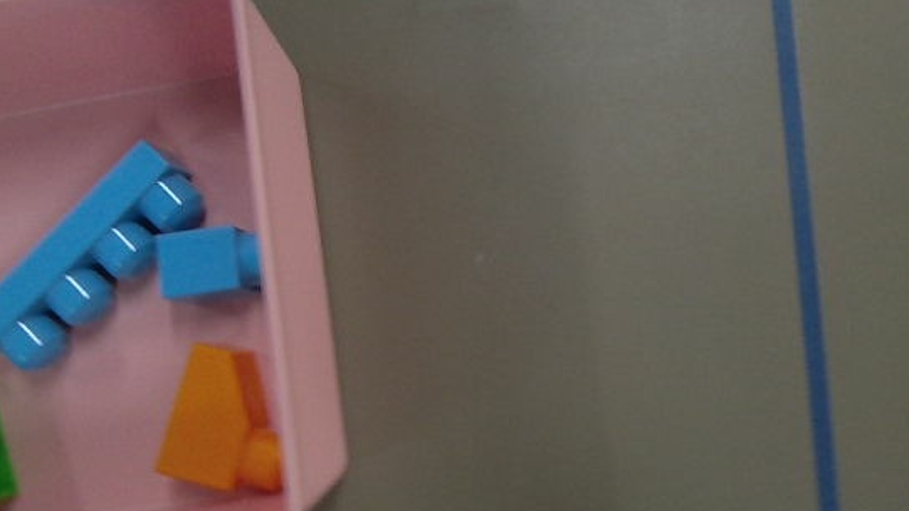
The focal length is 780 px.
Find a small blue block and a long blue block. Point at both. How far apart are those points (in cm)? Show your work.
Small blue block: pixel (204, 263), depth ~ 37.1 cm
Long blue block: pixel (57, 288), depth ~ 37.9 cm
Gap in the image plane ~ 7.6 cm
Depth gap = 37.9 - 37.1 = 0.8 cm
Straight-line distance = sqrt(gap in the image plane**2 + depth gap**2) = sqrt(7.6**2 + 0.8**2) = 7.6 cm
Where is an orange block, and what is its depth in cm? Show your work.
Pixel: (222, 444)
Edge pixels: (217, 489), (239, 351)
Span in the image = sqrt((239 - 217)**2 + (489 - 351)**2) = 140 px
True span ~ 6.4 cm
Distance = focal length * true span / span in the image = 780 * 6.4 / 140 = 35.7 cm
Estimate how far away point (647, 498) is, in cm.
38.3
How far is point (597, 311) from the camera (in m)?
0.395
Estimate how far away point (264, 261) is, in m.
0.300
